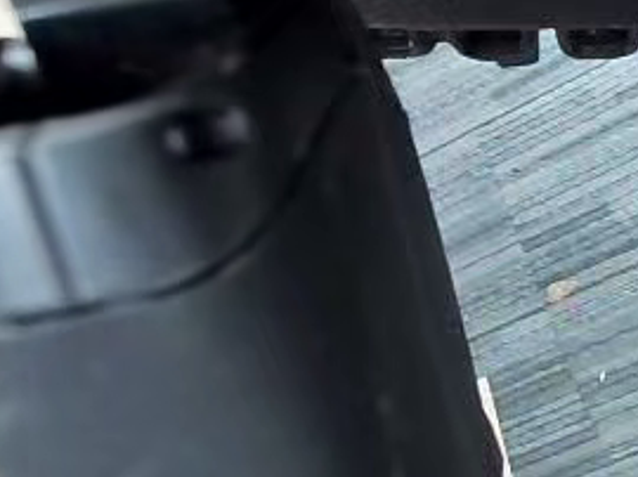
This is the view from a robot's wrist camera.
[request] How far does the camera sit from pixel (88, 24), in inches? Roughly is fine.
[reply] 2 in
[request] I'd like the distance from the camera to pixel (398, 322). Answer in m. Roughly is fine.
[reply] 0.06 m
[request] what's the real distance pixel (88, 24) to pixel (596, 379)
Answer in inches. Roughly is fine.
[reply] 23 in
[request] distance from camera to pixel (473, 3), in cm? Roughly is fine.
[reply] 7 cm
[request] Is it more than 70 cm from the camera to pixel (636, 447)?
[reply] no
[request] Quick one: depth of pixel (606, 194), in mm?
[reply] 568 mm
